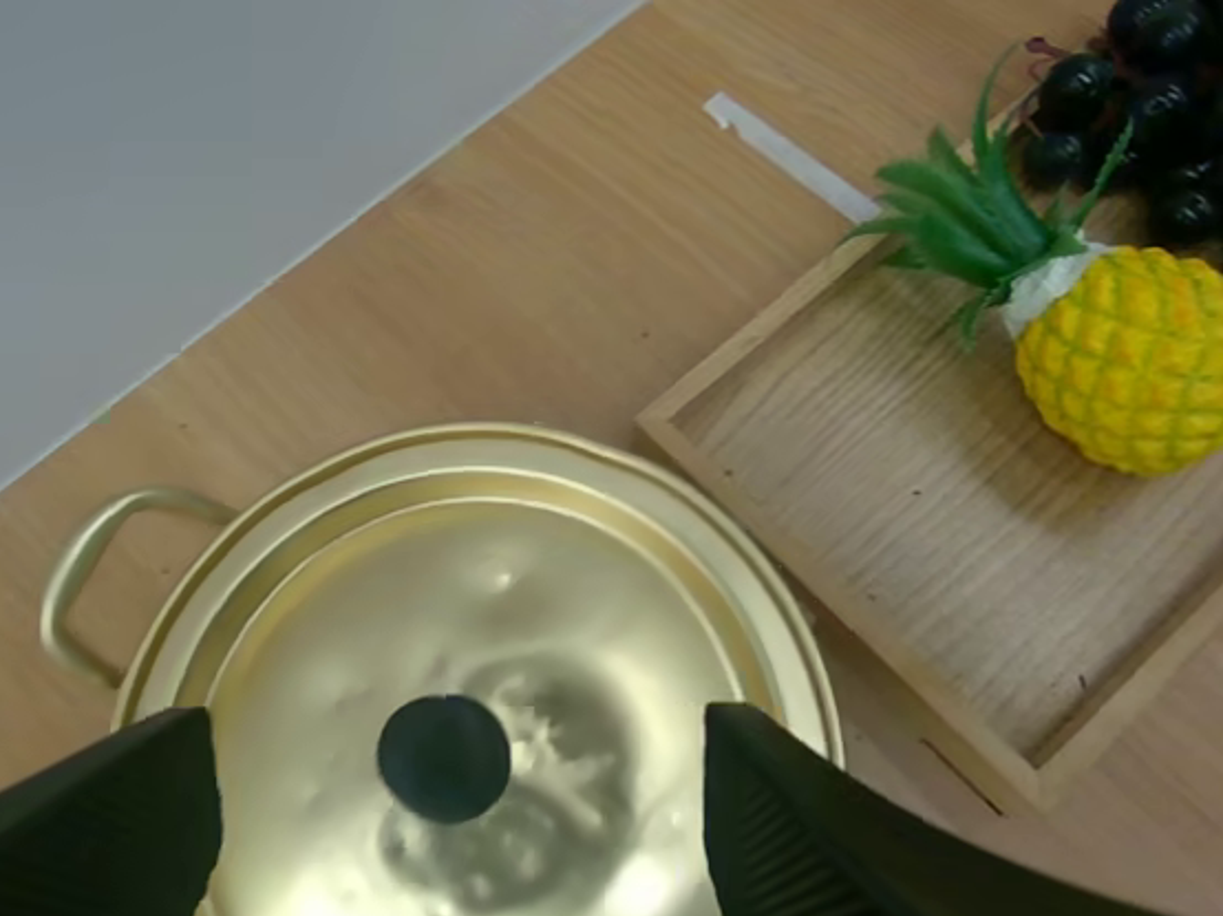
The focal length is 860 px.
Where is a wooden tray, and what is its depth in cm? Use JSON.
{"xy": [1032, 583], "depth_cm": 26.0}
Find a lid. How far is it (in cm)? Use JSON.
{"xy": [482, 888], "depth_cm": 18.6}
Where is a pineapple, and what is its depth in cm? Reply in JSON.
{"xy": [1124, 332], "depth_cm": 22.8}
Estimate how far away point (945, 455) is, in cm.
27.6
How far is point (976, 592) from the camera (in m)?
0.26
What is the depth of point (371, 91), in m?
0.31
